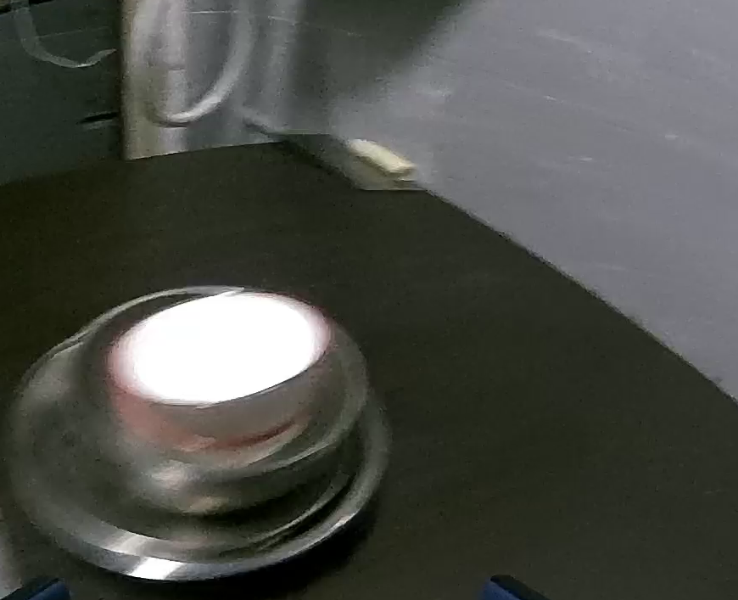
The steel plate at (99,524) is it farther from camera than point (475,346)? nope
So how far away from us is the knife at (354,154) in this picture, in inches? 28.7
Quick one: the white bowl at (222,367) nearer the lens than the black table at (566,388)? yep
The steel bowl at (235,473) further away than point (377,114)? nope
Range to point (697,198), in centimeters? 45.4
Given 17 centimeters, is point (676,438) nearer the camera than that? nope
